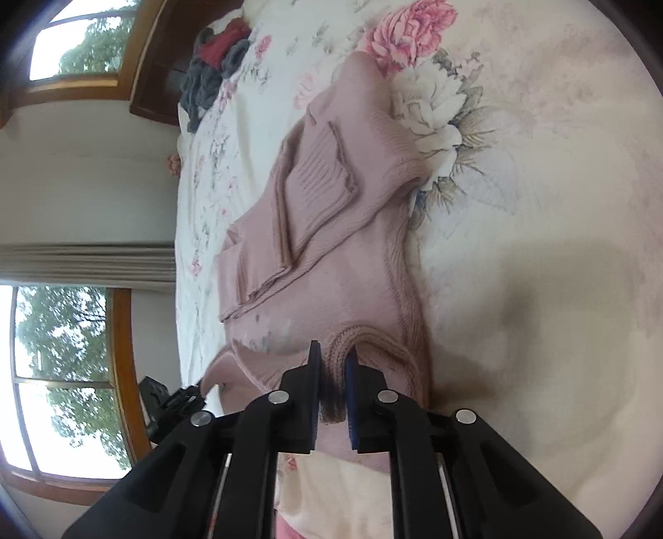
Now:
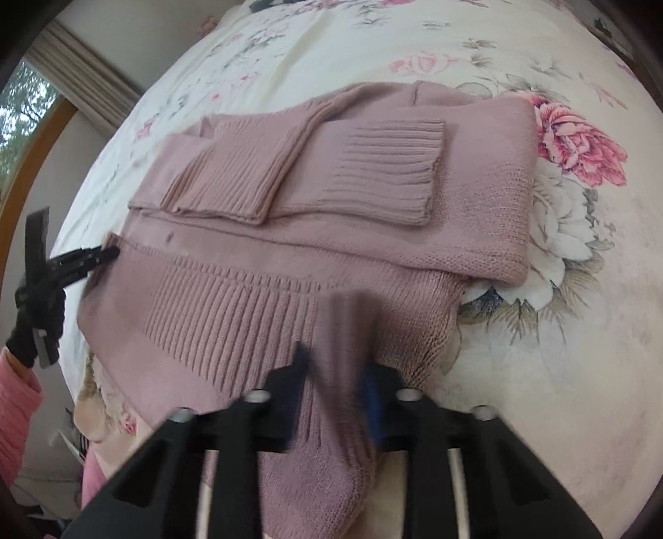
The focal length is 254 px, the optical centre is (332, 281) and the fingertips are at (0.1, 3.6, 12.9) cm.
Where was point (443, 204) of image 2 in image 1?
[358, 171]
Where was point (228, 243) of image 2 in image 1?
[288, 292]
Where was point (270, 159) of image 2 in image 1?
[271, 227]
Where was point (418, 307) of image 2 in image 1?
[381, 244]
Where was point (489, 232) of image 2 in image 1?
[383, 162]
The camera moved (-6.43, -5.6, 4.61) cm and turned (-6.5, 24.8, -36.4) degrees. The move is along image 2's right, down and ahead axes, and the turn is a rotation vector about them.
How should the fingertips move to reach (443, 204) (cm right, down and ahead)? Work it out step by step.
In image 1: (358, 171)
Lens distortion: noticeable, but triangulation still works here
Corrected for the turn = (358, 171) rotated by (6.5, -24.8, 36.4) degrees = (326, 142)
Parallax in x = 326 - 443 = -117 px
Pixels from centre = 326 - 332 = -6 px
Depth = (focal length * move right - pixels from centre * move ahead) / parallax = (254 * (-6.43) - (-6) * 4.61) / (-117) = (-1633.22 - (-27.66)) / (-117) = -1605.56 / (-117) = 13.7 cm
Right of the camera ≈ 6.7 cm
Down from the camera ≈ -4.6 cm
Offset = (right, down, depth) - fingertips = (6.7, -4.6, 13.7) - (0.1, 3.6, 12.9) = (6.6, -8.2, 0.8) cm
Between the fingers? no
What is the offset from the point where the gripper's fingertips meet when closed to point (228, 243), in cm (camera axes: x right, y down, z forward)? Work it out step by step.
In image 1: (288, 292)
Lens distortion: small
Corrected for the turn = (288, 292) rotated by (6.5, -24.8, 36.4) degrees = (177, 191)
Parallax in y = 191 - 243 = -52 px
Pixels from centre = 191 - 281 = -90 px
Depth = (focal length * move down - pixels from centre * move ahead) / parallax = (254 * (-5.6) - (-90) * 4.61) / (-52) = (-1422.4 - (-414.9)) / (-52) = -1007.5 / (-52) = 19.4 cm
Right of the camera ≈ -8.5 cm
Down from the camera ≈ -3.1 cm
Offset = (right, down, depth) - fingertips = (-8.5, -3.1, 19.4) - (0.1, 3.6, 12.9) = (-8.6, -6.7, 6.5) cm
Between the fingers? no
